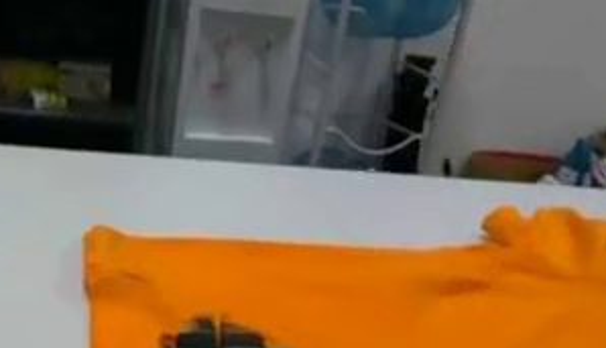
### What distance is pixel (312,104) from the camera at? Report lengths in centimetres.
Roughly 210 cm.

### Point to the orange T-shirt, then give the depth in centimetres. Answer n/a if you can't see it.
(444,330), 42 cm

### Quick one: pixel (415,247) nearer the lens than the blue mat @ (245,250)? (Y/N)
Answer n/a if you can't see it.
n/a

